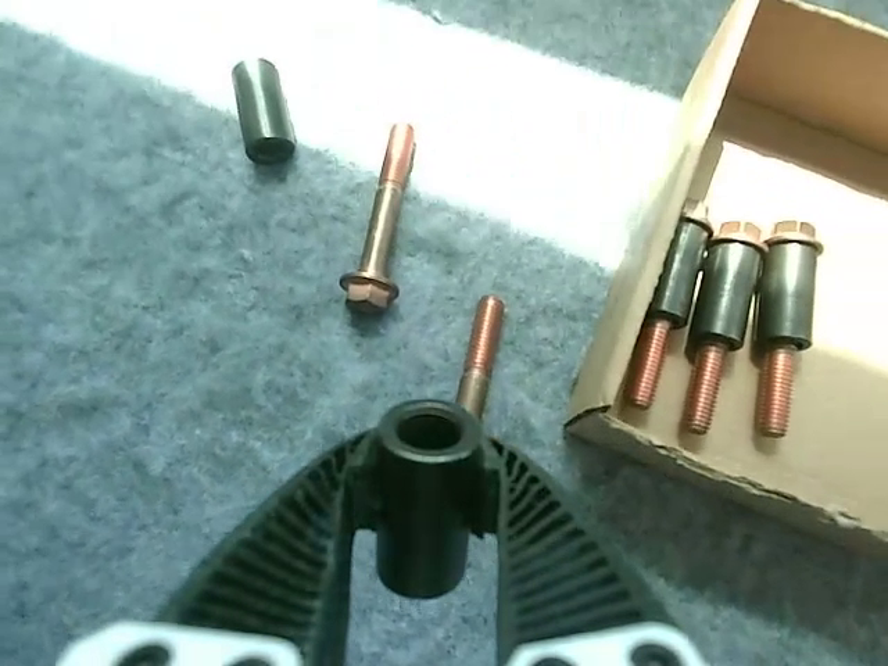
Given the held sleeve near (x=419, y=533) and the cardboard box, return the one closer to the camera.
The held sleeve, it seems.
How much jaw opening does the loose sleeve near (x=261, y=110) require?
Around 1.7 cm, I'd say.
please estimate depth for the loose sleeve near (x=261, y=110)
Estimated at 22.4 cm.
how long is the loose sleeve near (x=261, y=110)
Roughly 3.8 cm at its longest.
